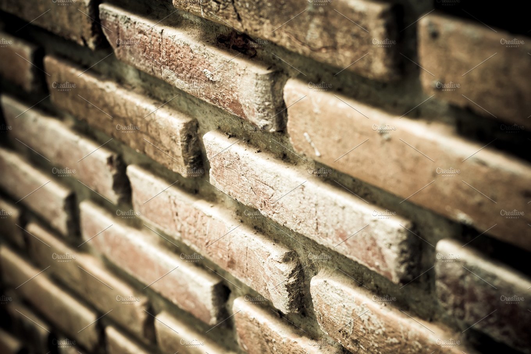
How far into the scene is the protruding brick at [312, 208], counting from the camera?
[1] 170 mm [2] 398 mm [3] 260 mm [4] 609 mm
[4]
